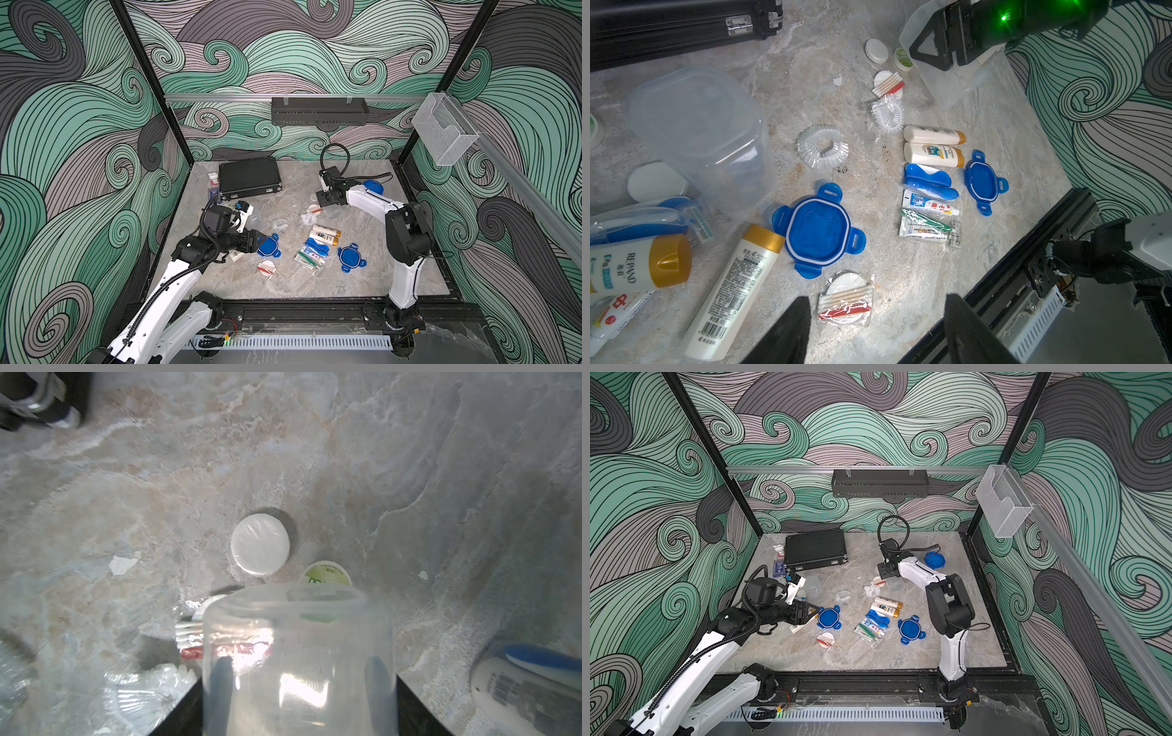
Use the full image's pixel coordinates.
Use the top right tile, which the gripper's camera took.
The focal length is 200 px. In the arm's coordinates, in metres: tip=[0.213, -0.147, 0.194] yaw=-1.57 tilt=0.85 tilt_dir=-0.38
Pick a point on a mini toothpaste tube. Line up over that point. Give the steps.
Mini toothpaste tube: at (930, 205)
Spot straight below the gripper: (819, 272)
Gap right in the image ≈ 0.183 m
Gap up in the image ≈ 0.096 m
Image right, in the arm's axes = (cos(yaw), sin(yaw)) = (cos(-1.57), sin(-1.57)) = (0.001, -1.000)
Image up, in the arm's axes = (-sin(yaw), cos(yaw)) = (1.000, 0.001)
Move = gap right × image right + gap up × image up = 0.183 × (0.001, -1.000) + 0.096 × (1.000, 0.001) = (0.096, -0.183) m
New position = tip + move = (0.213, -0.147) + (0.096, -0.183) = (0.309, -0.330) m
Distance to move = √(0.096² + (-0.183)²) = 0.207 m
Lined up already (within 0.02 m)? 0.207 ≥ 0.02, so no
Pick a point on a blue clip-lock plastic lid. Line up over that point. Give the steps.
Blue clip-lock plastic lid: at (818, 232)
Spot straight below the gripper: (819, 272)
Gap right in the image ≈ -0.004 m
Gap up in the image ≈ 0.045 m
Image right, in the arm's axes = (cos(yaw), sin(yaw)) = (cos(-1.57), sin(-1.57)) = (0.001, -1.000)
Image up, in the arm's axes = (-sin(yaw), cos(yaw)) = (1.000, 0.001)
Move = gap right × image right + gap up × image up = -0.004 × (0.001, -1.000) + 0.045 × (1.000, 0.001) = (0.045, 0.004) m
New position = tip + move = (0.213, -0.147) + (0.045, 0.004) = (0.258, -0.143) m
Distance to move = √(0.045² + 0.004²) = 0.045 m
Lined up already (within 0.02 m)? 0.045 ≥ 0.02, so no
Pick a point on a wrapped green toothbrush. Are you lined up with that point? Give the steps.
Wrapped green toothbrush: at (927, 225)
Spot straight below the gripper: (819, 272)
Gap right in the image ≈ 0.174 m
Gap up in the image ≈ 0.062 m
Image right, in the arm's axes = (cos(yaw), sin(yaw)) = (cos(-1.57), sin(-1.57)) = (0.001, -1.000)
Image up, in the arm's axes = (-sin(yaw), cos(yaw)) = (1.000, 0.001)
Move = gap right × image right + gap up × image up = 0.174 × (0.001, -1.000) + 0.062 × (1.000, 0.001) = (0.062, -0.174) m
New position = tip + move = (0.213, -0.147) + (0.062, -0.174) = (0.275, -0.321) m
Distance to move = √(0.062² + (-0.174)²) = 0.185 m
Lined up (within 0.02 m)? 0.185 ≥ 0.02, so no
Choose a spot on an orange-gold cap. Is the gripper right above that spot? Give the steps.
Orange-gold cap: at (764, 238)
Spot straight below the gripper: (819, 272)
Gap right in the image ≈ -0.065 m
Gap up in the image ≈ 0.035 m
Image right, in the arm's axes = (cos(yaw), sin(yaw)) = (cos(-1.57), sin(-1.57)) = (0.001, -1.000)
Image up, in the arm's axes = (-sin(yaw), cos(yaw)) = (1.000, 0.001)
Move = gap right × image right + gap up × image up = -0.065 × (0.001, -1.000) + 0.035 × (1.000, 0.001) = (0.035, 0.065) m
New position = tip + move = (0.213, -0.147) + (0.035, 0.065) = (0.248, -0.082) m
Distance to move = √(0.035² + 0.065²) = 0.074 m
Lined up (within 0.02 m)? 0.074 ≥ 0.02, so no
